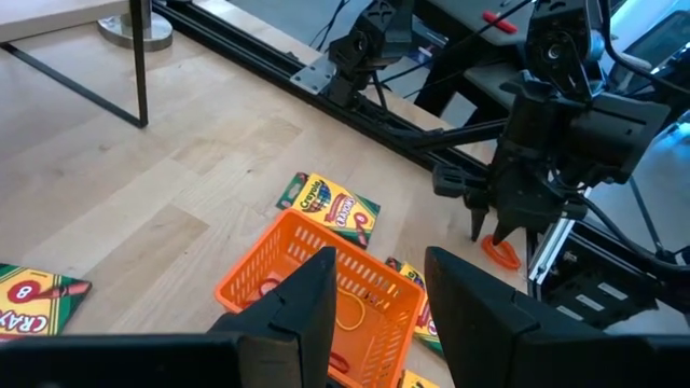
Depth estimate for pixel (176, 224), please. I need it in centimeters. 34.4 cm
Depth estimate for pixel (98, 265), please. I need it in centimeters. 29.2 cm
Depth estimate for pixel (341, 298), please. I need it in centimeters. 35.0 cm
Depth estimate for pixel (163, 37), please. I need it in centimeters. 52.0 cm
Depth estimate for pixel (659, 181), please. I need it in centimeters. 319.1 cm
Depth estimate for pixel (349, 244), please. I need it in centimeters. 33.2 cm
